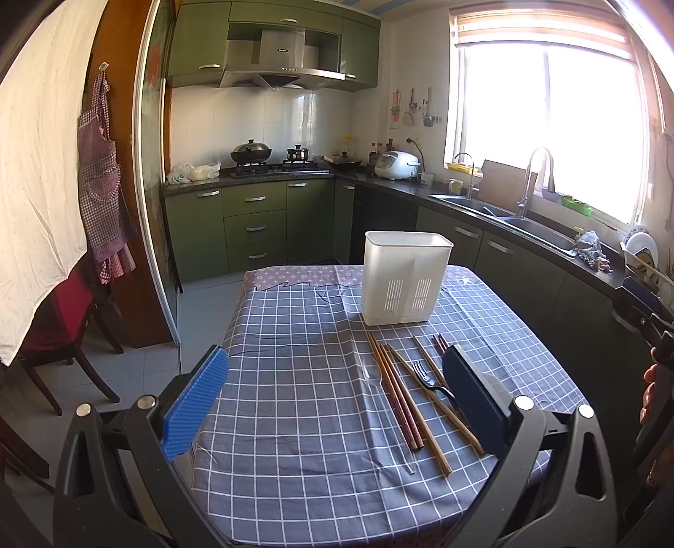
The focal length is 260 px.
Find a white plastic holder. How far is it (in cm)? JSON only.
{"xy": [403, 271], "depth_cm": 40.4}
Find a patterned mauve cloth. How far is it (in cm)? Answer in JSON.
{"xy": [305, 457], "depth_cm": 23.8}
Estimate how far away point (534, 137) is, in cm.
103.9
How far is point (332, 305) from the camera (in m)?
0.51
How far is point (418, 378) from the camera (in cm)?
34.4
